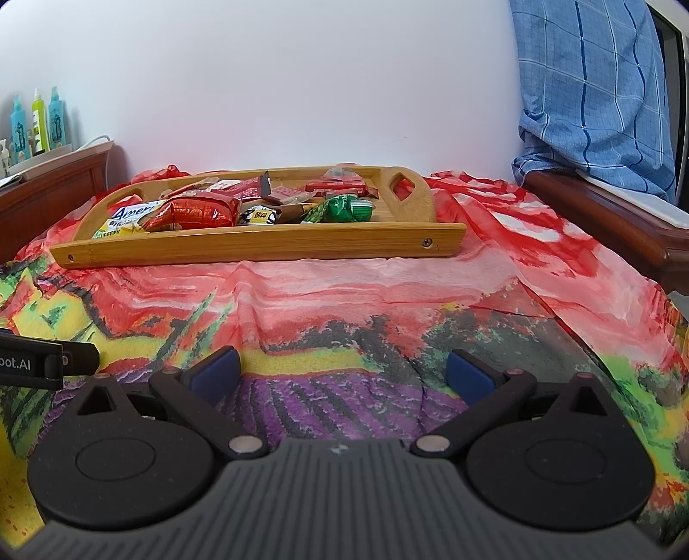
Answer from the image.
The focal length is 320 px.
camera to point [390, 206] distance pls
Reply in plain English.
Roughly 32.0 cm from the viewpoint.
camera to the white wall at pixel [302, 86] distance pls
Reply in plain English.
Roughly 57.4 cm from the viewpoint.
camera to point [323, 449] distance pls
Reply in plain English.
Roughly 5.6 cm from the viewpoint.
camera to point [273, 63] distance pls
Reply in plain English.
Roughly 54.8 cm from the viewpoint.
